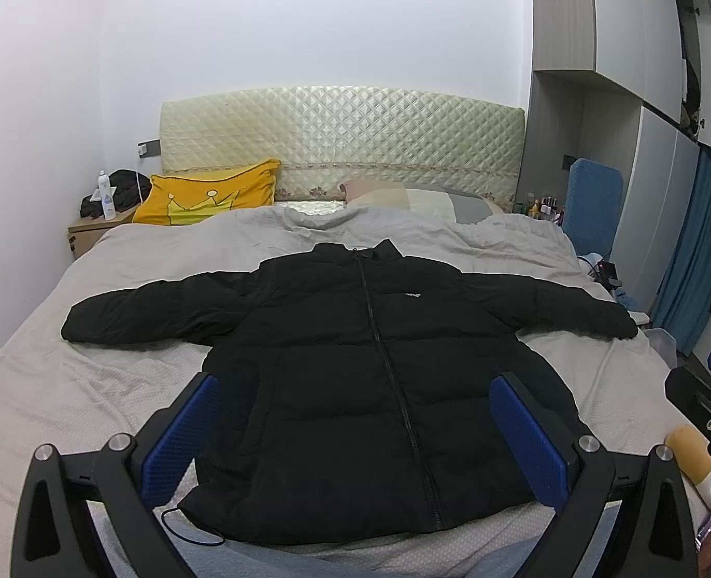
Operator: How far away does the yellow pillow at (202,198) sit from the point where this was shot? I need it in m. Just the number.
Robot: 1.111
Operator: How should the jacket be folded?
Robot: Fold the sleeves inward first
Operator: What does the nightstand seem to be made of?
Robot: It seems to be made of wood.
Operator: How far is the nightstand at (94,226) from me, looking through this camera? I need it in m. Just the number.
Robot: 1.025
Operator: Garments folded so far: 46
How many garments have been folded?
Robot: 46 garments
Operator: i need the depth for the blue chair at (594,211)
I need it in m. Just the number.
Robot: 1.003
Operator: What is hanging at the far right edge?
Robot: A blue curtain
